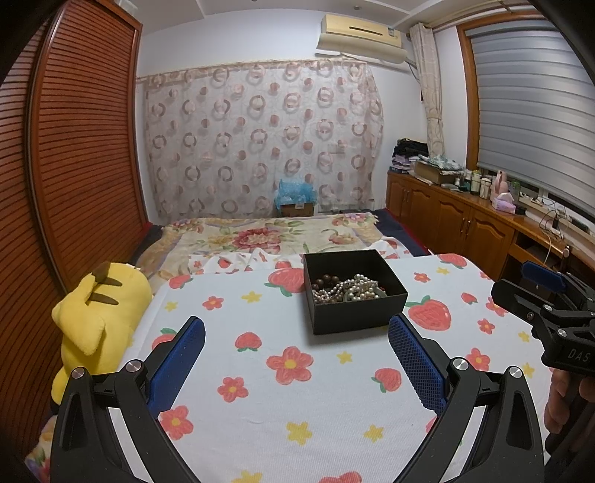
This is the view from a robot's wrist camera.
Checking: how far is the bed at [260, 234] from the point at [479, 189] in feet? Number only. 5.5
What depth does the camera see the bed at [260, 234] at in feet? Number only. 4.2
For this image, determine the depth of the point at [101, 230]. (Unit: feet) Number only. 2.3
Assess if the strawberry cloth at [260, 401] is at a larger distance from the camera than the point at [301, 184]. No
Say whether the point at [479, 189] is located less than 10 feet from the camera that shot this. Yes
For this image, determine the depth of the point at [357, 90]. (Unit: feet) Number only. 5.7
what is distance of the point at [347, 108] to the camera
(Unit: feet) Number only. 6.0
